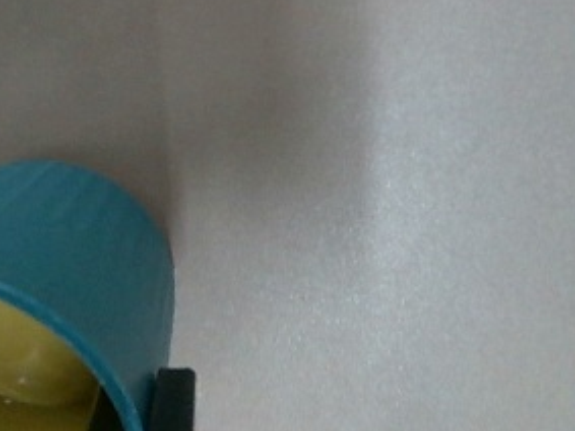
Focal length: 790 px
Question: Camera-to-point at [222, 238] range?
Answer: 22.0 cm

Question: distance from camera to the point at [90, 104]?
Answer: 20.9 cm

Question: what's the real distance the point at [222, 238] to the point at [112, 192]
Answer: 3.4 cm

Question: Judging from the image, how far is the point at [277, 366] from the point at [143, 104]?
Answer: 8.3 cm

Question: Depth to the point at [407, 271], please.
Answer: 22.3 cm

